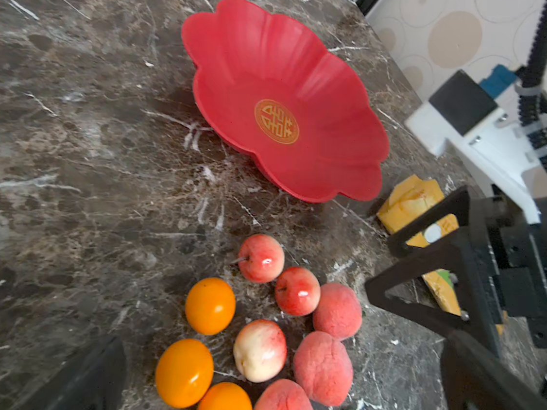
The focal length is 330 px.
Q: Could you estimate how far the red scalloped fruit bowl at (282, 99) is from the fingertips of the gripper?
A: 13.3 inches.
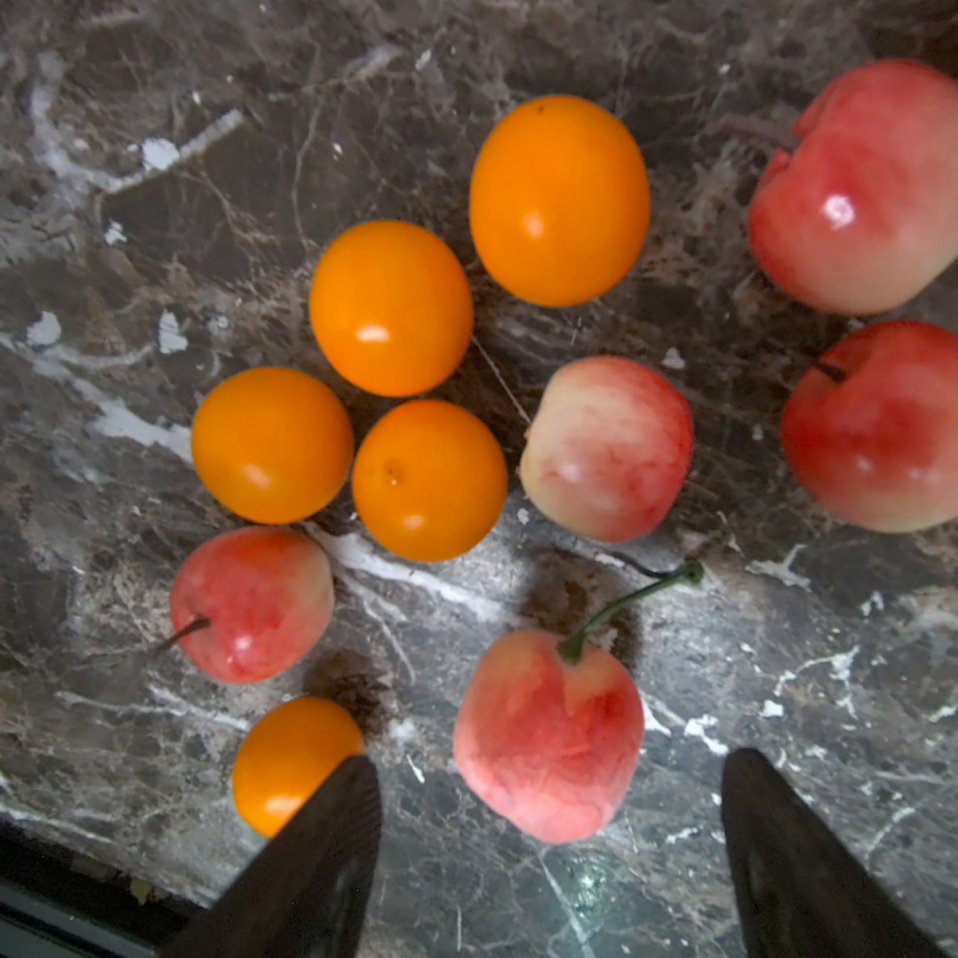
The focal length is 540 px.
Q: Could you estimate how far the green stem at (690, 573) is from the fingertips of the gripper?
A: 2.3 inches.
